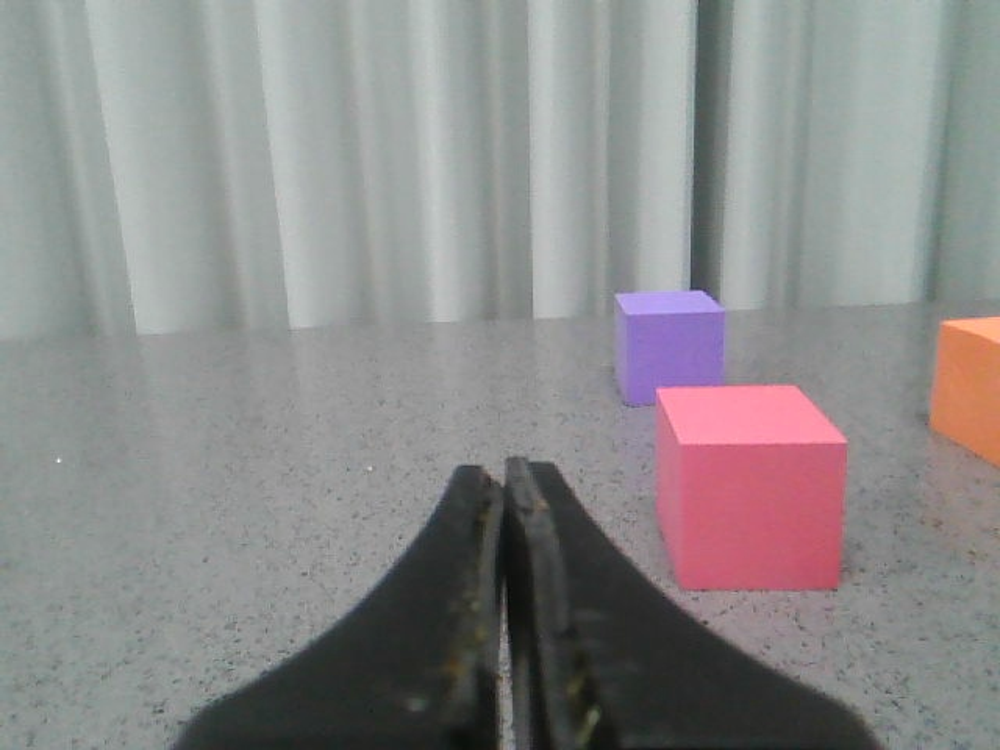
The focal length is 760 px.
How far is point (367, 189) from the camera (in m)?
0.716
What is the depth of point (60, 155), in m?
0.708
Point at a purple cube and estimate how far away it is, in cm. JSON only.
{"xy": [671, 346], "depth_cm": 47.7}
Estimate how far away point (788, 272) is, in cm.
74.0
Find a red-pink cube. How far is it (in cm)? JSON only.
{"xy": [752, 485], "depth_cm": 28.3}
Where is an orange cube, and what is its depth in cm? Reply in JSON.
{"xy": [969, 388], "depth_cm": 40.0}
